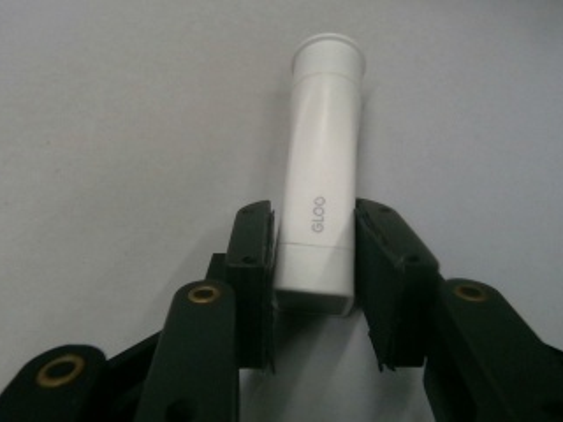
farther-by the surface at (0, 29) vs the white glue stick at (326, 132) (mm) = 82
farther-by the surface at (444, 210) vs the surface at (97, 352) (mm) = 61
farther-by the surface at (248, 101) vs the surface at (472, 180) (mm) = 21
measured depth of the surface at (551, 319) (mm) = 103
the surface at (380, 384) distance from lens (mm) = 95
